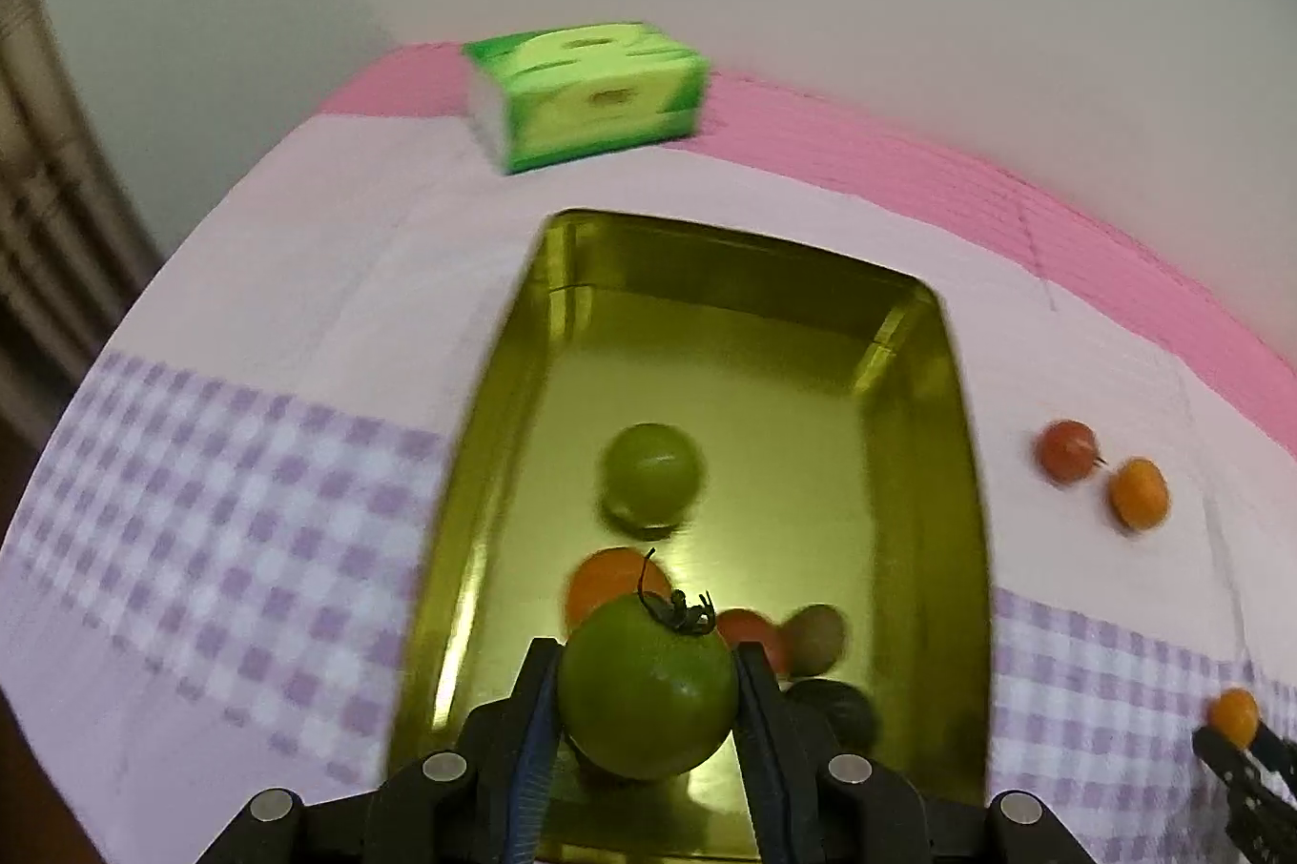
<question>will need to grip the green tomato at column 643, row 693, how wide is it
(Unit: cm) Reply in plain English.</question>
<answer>The breadth of the green tomato at column 643, row 693 is about 3.5 cm.</answer>
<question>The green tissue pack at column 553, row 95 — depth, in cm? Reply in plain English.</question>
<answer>The camera sees the green tissue pack at column 553, row 95 at a depth of 26.8 cm.</answer>
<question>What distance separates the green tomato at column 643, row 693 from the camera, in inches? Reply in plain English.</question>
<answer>The distance from the camera to the green tomato at column 643, row 693 is 3.9 in.</answer>
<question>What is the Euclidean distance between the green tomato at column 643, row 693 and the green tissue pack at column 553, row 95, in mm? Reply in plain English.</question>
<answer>From the green tomato at column 643, row 693 to the green tissue pack at column 553, row 95 it is 314 mm.</answer>
